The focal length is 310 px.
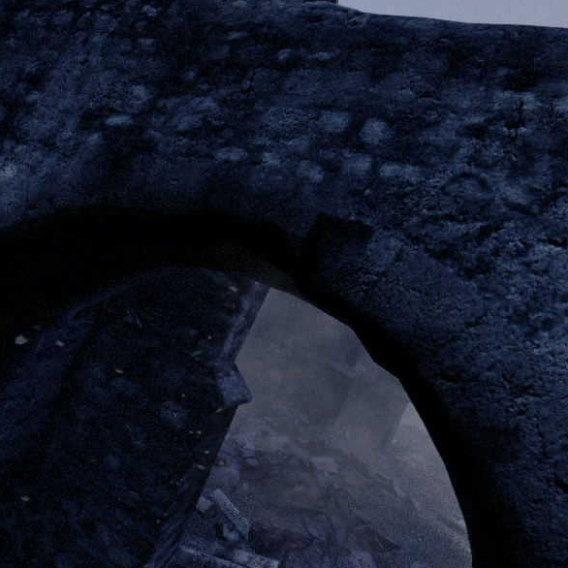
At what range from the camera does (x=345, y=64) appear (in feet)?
3.51

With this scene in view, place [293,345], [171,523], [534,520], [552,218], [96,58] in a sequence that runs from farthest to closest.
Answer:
[293,345]
[171,523]
[96,58]
[552,218]
[534,520]

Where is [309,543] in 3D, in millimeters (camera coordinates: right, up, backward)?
(324, -3280, -3817)

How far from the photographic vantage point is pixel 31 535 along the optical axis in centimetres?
240

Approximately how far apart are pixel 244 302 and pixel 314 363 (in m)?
8.36

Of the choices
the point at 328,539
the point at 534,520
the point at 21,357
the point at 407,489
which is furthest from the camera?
the point at 407,489

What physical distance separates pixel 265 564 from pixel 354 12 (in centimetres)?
446

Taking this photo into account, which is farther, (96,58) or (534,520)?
(96,58)

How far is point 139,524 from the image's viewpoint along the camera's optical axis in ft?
7.48

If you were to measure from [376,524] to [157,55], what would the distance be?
275 inches

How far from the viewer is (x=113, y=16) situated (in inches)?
58.1

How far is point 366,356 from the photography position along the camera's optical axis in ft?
39.4

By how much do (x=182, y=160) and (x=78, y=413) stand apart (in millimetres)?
2496

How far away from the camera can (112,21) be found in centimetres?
146

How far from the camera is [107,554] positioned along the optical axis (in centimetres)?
227

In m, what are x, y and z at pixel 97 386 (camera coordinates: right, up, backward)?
(-1.56, -0.86, -2.59)

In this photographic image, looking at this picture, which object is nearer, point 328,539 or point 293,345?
point 328,539

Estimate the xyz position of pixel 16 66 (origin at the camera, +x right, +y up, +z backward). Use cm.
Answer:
(-130, 105, -155)

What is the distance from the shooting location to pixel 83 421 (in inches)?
100.0

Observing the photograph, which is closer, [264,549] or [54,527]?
[54,527]

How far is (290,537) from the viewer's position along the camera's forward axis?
150 inches

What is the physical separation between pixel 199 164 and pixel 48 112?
88 cm

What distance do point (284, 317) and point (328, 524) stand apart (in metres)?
5.39
